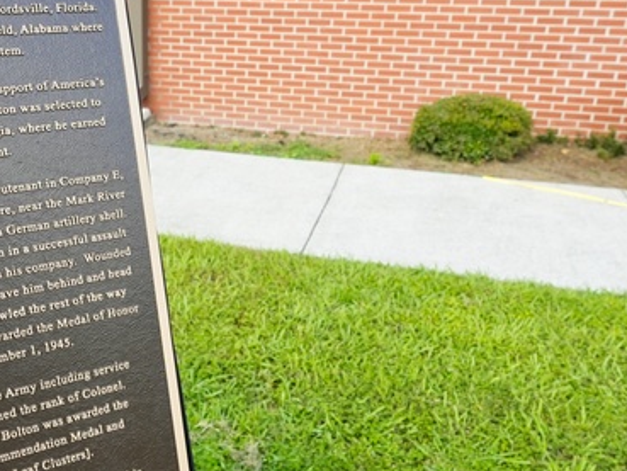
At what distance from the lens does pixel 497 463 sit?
2.71 meters

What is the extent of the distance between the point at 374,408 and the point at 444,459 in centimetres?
34

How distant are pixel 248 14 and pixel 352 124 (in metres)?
1.42

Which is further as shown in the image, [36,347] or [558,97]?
[558,97]

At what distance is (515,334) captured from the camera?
3.55 meters

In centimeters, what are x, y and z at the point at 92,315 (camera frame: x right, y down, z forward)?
(-43, 15, 146)

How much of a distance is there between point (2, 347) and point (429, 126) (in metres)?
5.68

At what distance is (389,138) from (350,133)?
14.5 inches

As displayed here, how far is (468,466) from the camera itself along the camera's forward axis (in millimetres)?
2671

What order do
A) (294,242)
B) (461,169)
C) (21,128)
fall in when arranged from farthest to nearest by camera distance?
(461,169)
(294,242)
(21,128)

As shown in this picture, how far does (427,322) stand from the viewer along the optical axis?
3619mm

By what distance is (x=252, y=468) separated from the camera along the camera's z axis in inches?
103

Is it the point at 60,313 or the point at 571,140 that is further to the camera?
the point at 571,140

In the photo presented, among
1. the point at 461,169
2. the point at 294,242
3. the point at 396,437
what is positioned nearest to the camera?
the point at 396,437

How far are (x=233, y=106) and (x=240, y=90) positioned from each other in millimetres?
172

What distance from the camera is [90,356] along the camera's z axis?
1.46 m

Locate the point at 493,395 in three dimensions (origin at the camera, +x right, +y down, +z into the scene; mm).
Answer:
(665, 607, 3080)

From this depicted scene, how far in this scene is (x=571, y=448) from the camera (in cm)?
283

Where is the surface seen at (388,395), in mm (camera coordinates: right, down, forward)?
(265, 605, 3017)

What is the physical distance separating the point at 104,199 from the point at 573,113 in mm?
6102

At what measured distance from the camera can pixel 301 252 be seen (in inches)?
174

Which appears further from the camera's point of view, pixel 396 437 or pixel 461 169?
pixel 461 169

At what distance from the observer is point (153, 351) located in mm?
1541
